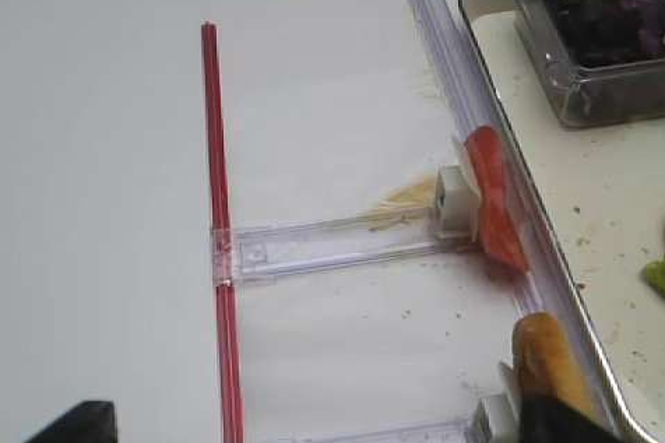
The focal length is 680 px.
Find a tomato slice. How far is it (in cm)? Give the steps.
Pixel: (499, 239)
Edge pixels: (476, 129), (506, 263)
Size in pixels = sqrt((506 - 476)**2 + (263 - 129)**2) = 137 px
Real size ~ 7.8 cm
Distance = focal length * real size / size in pixels = 680 * 7.8 / 137 = 38.7 cm
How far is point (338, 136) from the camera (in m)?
0.46
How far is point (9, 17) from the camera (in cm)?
55.4
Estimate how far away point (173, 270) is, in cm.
40.6
